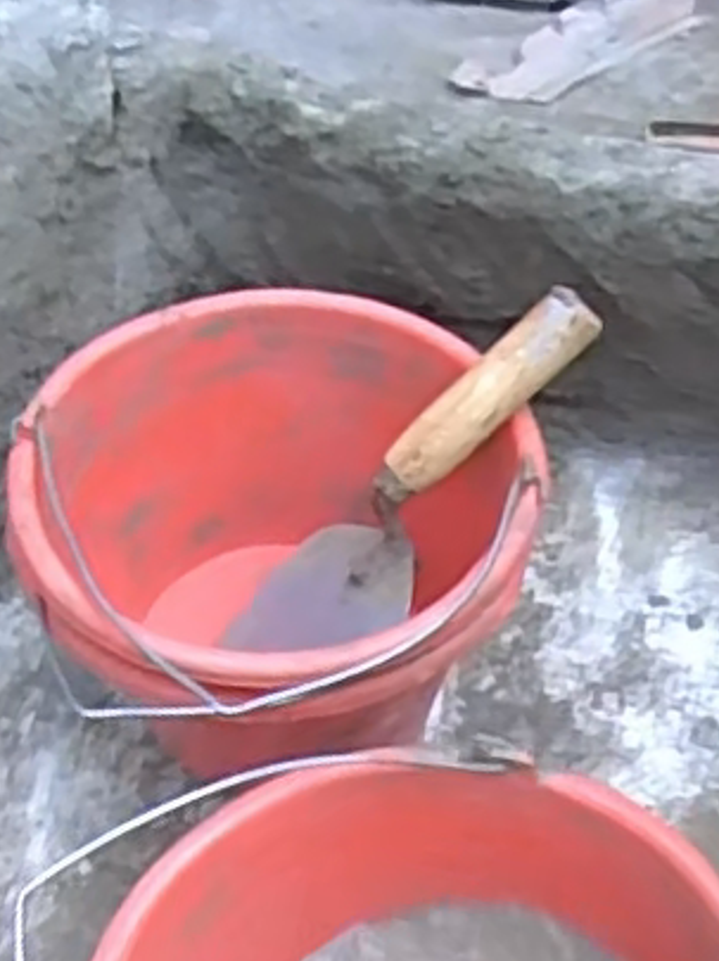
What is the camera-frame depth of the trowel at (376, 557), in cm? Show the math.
Opposite edges: (586, 304), (255, 654)
Actual span across the line of sight ≈ 24.0 cm
Span in the image = √((586 − 255)² + (654 − 304)²) = 482 px
Focal length ≈ 1340 px
Distance from the camera = focal length × actual span / span in the image = 1340 × 24.0 / 482 = 66.7 cm
